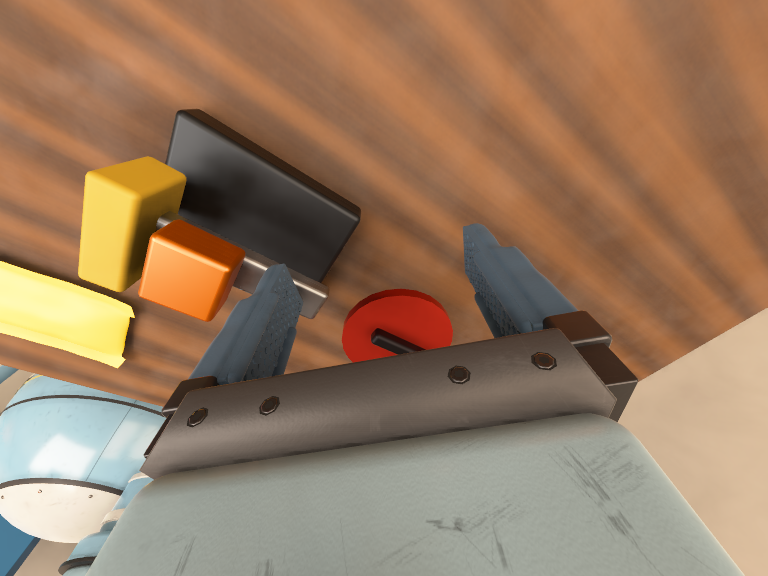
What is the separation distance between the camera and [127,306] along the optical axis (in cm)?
24.6

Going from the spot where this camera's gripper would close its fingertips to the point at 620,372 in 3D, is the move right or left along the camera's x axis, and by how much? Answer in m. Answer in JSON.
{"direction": "right", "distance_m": 0.058}

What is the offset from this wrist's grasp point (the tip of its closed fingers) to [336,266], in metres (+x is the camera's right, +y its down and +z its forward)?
(-0.037, -0.007, 0.088)

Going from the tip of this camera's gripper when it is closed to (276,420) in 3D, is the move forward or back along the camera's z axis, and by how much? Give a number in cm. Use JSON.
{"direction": "back", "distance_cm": 9.3}

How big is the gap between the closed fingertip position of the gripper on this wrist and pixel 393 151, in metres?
0.09

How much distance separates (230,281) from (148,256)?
34 millimetres

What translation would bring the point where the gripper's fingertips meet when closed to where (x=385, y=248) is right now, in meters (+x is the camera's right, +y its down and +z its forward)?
(0.005, -0.022, 0.081)

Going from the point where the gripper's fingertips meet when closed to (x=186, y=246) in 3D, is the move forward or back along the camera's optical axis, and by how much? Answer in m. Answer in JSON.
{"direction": "back", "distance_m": 0.028}

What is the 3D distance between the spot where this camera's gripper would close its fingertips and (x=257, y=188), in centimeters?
9.7

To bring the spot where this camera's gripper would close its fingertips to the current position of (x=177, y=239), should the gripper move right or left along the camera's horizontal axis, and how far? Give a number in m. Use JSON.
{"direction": "left", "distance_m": 0.089}

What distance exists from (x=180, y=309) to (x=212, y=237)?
4.0cm

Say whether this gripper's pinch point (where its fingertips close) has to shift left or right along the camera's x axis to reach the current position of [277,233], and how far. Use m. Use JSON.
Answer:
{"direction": "left", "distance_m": 0.071}

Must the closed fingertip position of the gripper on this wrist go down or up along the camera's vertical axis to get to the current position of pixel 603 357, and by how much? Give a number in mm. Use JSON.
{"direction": "down", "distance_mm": 28}

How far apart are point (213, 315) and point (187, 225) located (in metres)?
0.05

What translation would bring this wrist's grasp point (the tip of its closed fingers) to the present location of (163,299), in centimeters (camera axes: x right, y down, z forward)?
(-10.5, 1.7, -1.6)

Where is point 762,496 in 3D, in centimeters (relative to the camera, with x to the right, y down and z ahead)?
(153.6, 84.6, 112.9)

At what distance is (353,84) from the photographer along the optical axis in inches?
6.72

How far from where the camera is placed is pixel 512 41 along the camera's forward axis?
0.16 metres

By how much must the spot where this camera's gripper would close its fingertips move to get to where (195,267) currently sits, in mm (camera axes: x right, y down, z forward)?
(-83, 2, -25)

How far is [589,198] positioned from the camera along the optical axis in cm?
21.8
